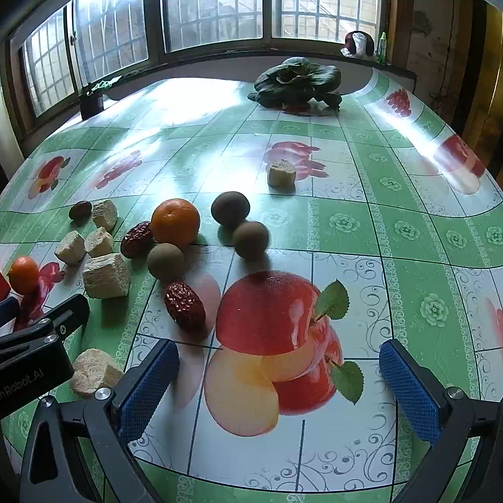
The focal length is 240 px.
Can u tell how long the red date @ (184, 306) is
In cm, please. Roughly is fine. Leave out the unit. 3
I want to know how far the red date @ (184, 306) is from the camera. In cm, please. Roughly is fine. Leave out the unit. 11
